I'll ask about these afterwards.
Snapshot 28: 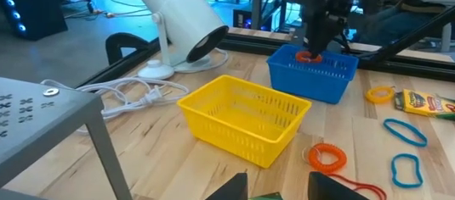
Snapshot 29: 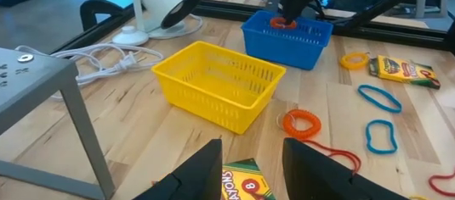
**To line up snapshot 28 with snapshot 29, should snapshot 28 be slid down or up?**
up

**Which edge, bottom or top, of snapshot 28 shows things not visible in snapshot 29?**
top

